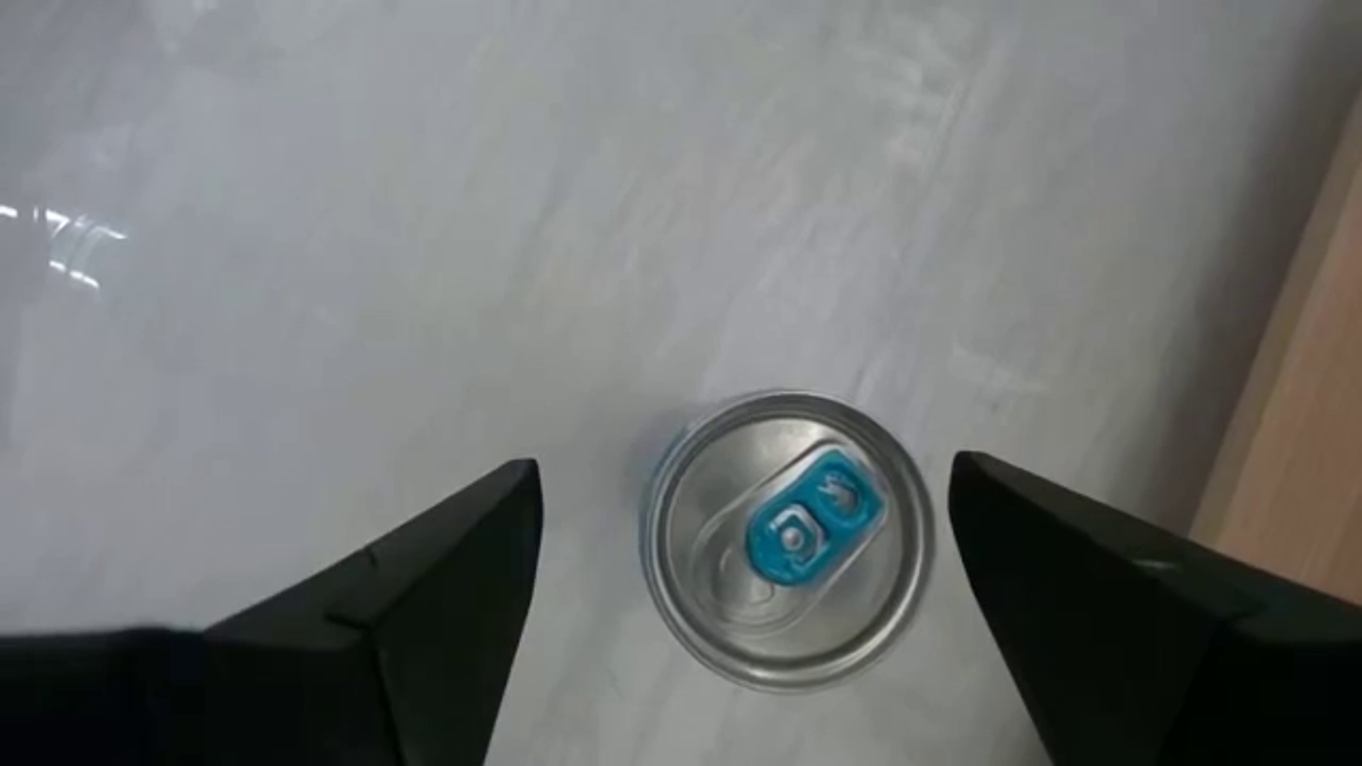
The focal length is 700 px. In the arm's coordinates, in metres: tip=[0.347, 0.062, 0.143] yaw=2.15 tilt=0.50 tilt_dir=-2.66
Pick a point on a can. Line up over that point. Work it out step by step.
Can: at (788, 509)
Where the gripper would land: (734, 499)
Offset right in the picture: about 0.009 m
Offset up in the picture: about -0.002 m
Picture right, in the arm's axes = (cos(yaw), sin(yaw)) = (cos(2.15), sin(2.15)) = (-0.547, 0.837)
Picture up, in the arm's axes = (-sin(yaw), cos(yaw)) = (-0.837, -0.547)
Move = offset right * picture right + offset up * picture up = 0.009 * (-0.547, 0.837) + (-0.002) * (-0.837, -0.547) = (-0.003, 0.009) m
Target = tip + move = (0.347, 0.062) + (-0.003, 0.009) = (0.344, 0.071) m
Distance to move = sqrt((-0.003)^2 + 0.009^2) = 0.009 m
Lined up to begin with (within 0.02 m)? 0.009 < 0.02, so yes
